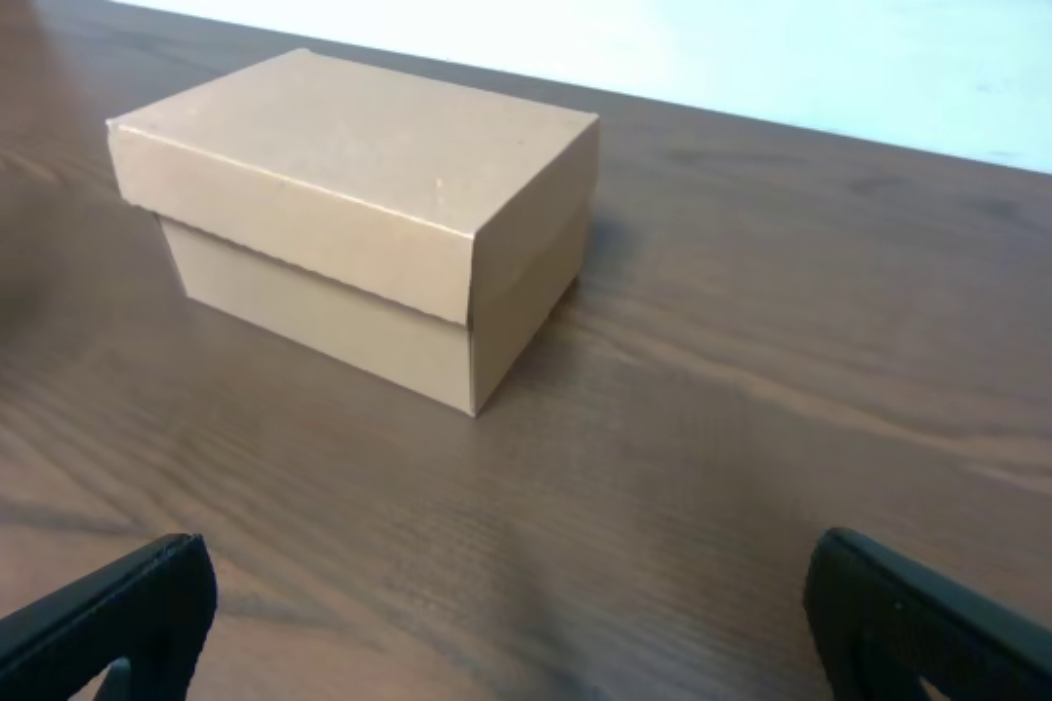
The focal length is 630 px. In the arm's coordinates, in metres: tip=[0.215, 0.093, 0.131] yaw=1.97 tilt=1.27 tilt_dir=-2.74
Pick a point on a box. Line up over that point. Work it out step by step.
Box: at (367, 193)
Where the gripper would land: below the picture
Offset right in the picture ~ -0.054 m
Offset up in the picture ~ 0.177 m
Picture right, in the arm's axes = (cos(yaw), sin(yaw)) = (cos(1.97), sin(1.97)) = (-0.389, 0.921)
Picture up, in the arm's axes = (-sin(yaw), cos(yaw)) = (-0.921, -0.389)
Move = offset right * picture right + offset up * picture up = -0.054 * (-0.389, 0.921) + 0.177 * (-0.921, -0.389) = (-0.142, -0.119) m
Target = tip + move = (0.215, 0.093) + (-0.142, -0.119) = (0.073, -0.026) m
Distance to move = sqrt((-0.142)**2 + (-0.119)**2) = 0.185 m
Lined up before moving (within 0.02 m)? 0.185 >= 0.02, so no
